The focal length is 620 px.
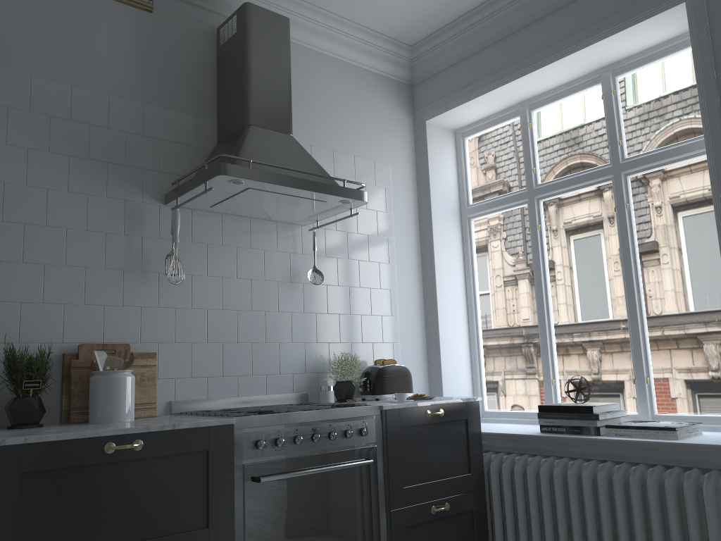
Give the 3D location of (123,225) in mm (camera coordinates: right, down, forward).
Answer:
(-1101, -211, 2902)

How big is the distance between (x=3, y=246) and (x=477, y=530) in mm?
2610

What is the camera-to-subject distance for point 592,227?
3.64 meters

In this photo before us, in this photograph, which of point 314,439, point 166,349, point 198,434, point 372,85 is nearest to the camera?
point 198,434

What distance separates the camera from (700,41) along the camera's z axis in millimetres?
2901

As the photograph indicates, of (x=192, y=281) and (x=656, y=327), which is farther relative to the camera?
(x=656, y=327)

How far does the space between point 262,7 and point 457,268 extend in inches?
80.4

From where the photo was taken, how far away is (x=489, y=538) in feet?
10.9

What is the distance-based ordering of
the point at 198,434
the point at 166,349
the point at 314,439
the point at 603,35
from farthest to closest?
the point at 603,35 > the point at 166,349 > the point at 314,439 > the point at 198,434

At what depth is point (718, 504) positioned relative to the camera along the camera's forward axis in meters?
2.56

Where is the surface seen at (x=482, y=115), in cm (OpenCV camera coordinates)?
(83, -105, 422)

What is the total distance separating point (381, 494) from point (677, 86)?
2600 millimetres

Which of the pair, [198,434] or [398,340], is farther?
[398,340]

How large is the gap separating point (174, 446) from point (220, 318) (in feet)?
3.16

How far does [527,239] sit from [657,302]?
2.99 feet

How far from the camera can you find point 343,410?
2803mm

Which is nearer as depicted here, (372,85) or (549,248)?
(549,248)

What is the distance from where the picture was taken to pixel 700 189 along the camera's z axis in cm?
319

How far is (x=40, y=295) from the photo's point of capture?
2628 millimetres

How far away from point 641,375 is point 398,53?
2.51m

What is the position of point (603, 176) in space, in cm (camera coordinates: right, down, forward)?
(139, -54, 357)

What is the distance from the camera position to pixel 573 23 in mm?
3430

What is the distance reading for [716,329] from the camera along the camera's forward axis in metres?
3.09
